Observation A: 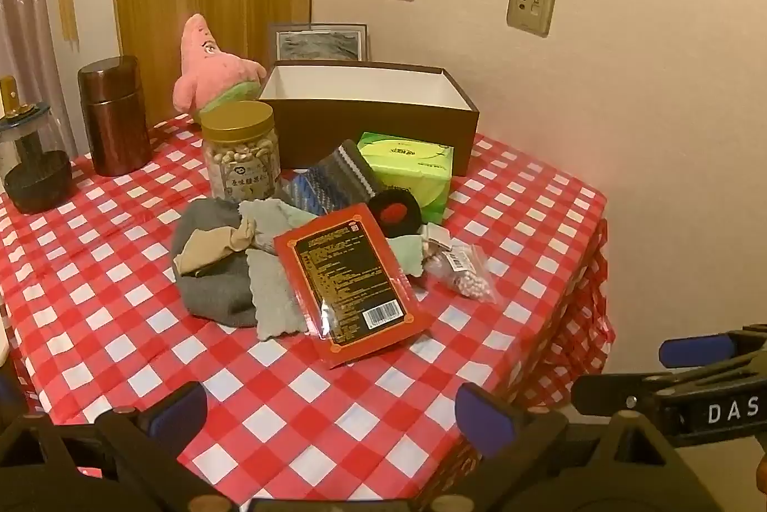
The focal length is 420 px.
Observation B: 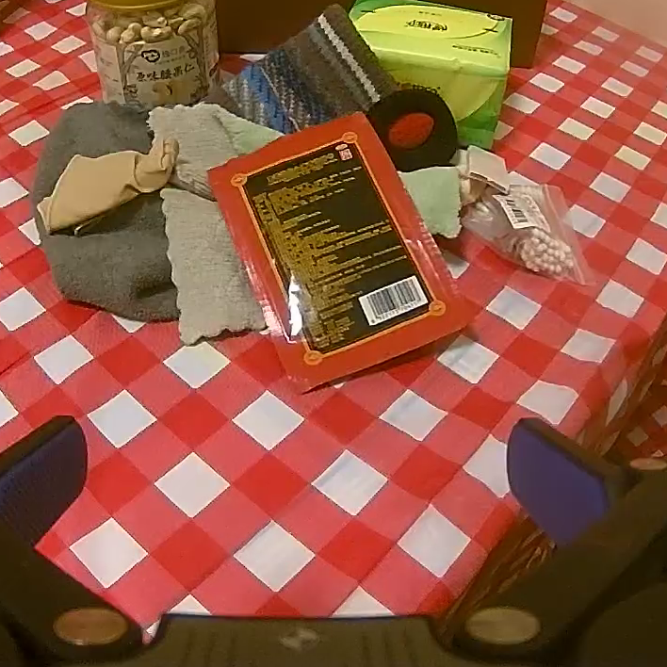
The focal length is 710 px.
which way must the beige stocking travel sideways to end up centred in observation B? right
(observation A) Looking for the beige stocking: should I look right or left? left
